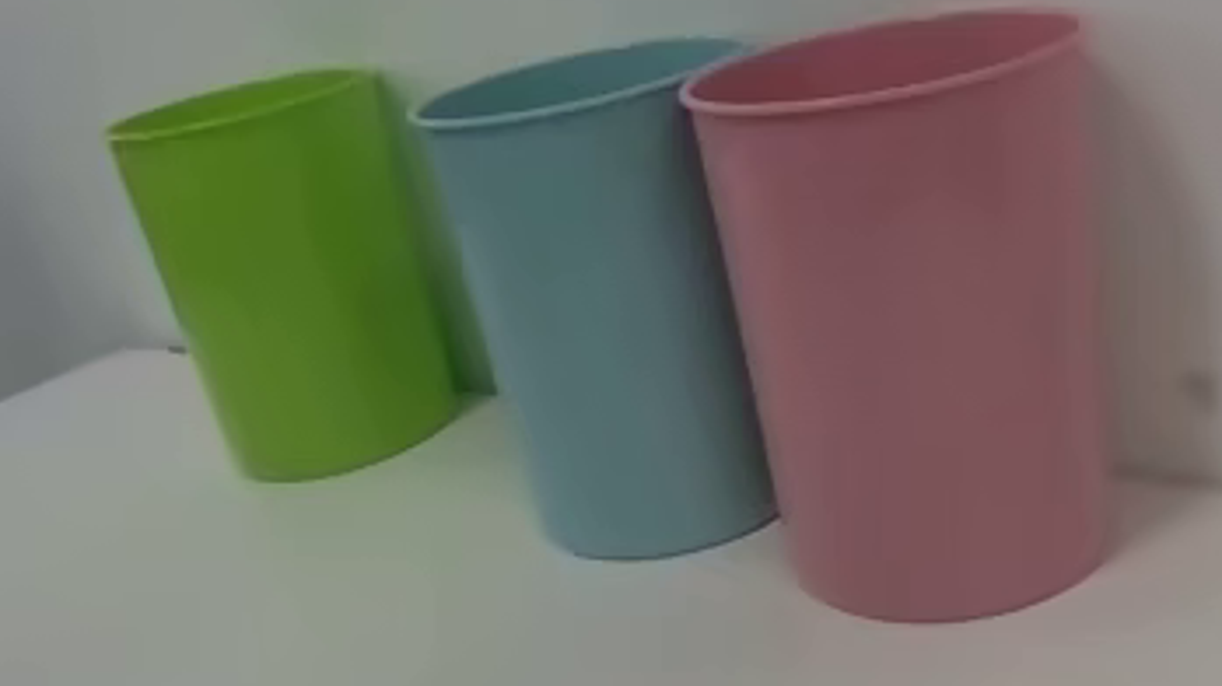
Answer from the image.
If the pink bin at 915,281 were picked up and set down at the lime green bin at 295,257, it would have traveled across the image to the left.
For the pink bin at 915,281 to get to the light blue bin at 586,243, it must be dragged across the image to the left.
Along the camera's depth axis, the lime green bin at 295,257 relative to the pink bin at 915,281 is farther.
